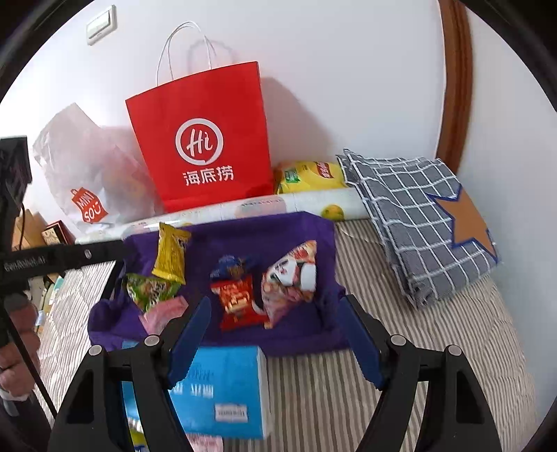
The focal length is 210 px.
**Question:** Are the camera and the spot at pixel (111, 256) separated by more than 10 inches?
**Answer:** no

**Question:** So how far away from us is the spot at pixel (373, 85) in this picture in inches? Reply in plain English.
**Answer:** I'd estimate 12.9 inches.

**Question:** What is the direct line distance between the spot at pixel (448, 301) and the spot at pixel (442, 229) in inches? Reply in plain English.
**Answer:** 4.9 inches or so.

